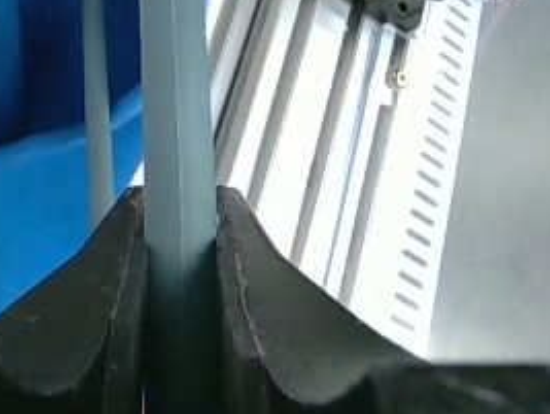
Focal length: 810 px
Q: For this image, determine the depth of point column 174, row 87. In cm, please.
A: About 11.5 cm.
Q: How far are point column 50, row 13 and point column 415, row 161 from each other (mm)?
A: About 234 mm.
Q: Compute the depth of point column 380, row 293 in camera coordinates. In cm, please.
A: About 39.2 cm.
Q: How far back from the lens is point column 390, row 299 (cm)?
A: About 39.6 cm.
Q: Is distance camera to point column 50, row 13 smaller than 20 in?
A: Yes.
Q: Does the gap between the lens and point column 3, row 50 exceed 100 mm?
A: Yes.
